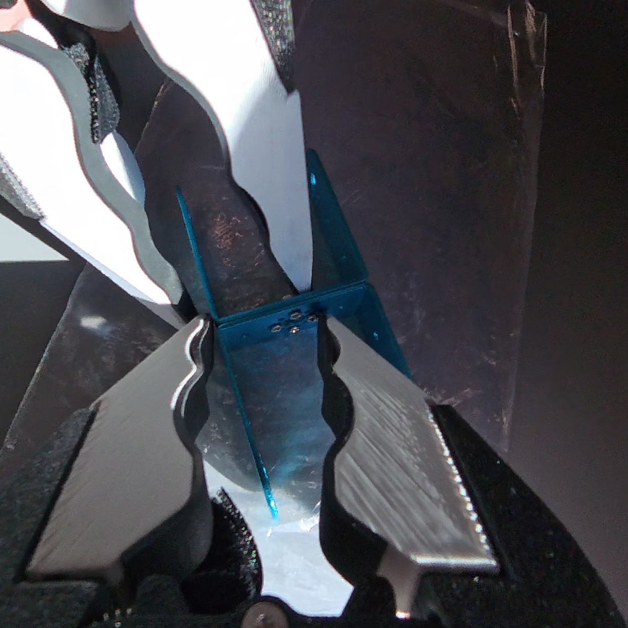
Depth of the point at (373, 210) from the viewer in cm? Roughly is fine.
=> Depth: 19 cm.
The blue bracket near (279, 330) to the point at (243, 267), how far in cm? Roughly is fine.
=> 4 cm
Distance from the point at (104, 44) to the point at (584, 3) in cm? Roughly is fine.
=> About 24 cm.
